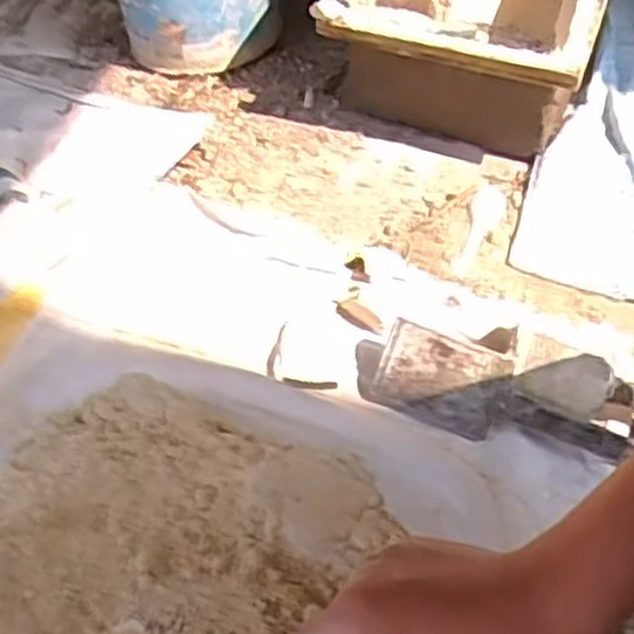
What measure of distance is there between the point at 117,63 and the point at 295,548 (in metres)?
0.601

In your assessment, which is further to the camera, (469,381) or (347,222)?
(347,222)

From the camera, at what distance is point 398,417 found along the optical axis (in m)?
0.624

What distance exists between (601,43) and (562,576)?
641 mm

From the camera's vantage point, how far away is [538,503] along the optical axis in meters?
0.585

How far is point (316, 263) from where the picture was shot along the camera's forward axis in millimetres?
719

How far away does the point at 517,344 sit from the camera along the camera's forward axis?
0.601 m

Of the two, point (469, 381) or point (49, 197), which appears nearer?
point (469, 381)

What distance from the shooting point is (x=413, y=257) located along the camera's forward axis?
71.3cm

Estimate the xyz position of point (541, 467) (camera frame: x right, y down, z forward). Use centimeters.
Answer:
(16.1, 10.8, 60.0)

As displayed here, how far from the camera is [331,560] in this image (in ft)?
1.838

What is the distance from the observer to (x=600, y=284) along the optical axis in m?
0.703

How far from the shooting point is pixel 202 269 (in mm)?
720

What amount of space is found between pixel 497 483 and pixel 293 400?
0.161 meters

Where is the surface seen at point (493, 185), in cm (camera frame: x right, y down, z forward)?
(16.4, -12.2, 76.8)

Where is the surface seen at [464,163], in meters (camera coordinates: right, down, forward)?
(0.141, -0.147, 0.788)

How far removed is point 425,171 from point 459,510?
341mm

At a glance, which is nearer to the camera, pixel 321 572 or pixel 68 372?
pixel 321 572

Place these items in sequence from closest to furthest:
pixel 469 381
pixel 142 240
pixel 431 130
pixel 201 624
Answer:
pixel 201 624
pixel 469 381
pixel 142 240
pixel 431 130

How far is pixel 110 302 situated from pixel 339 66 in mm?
371

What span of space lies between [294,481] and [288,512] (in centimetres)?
2.4

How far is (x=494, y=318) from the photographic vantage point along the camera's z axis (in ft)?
2.178

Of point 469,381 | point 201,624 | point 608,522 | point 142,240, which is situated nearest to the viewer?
point 608,522
